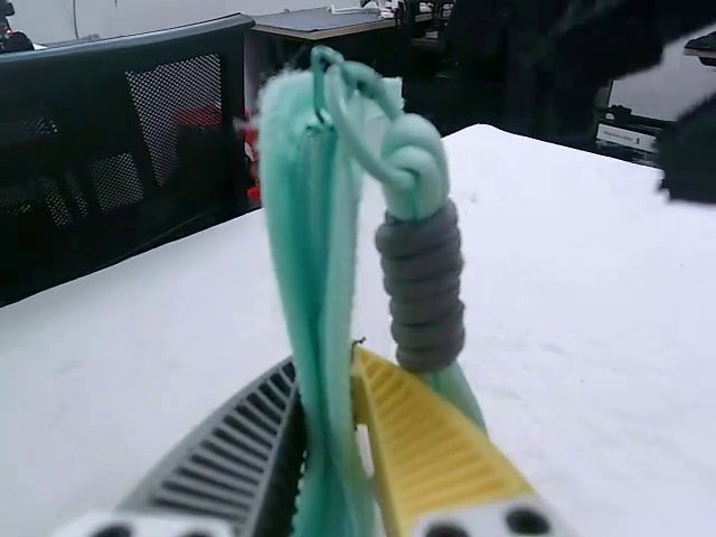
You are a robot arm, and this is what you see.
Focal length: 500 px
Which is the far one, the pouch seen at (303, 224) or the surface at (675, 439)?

The surface at (675, 439).

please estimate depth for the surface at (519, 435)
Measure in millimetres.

About 315 mm.

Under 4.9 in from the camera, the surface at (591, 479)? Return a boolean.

False

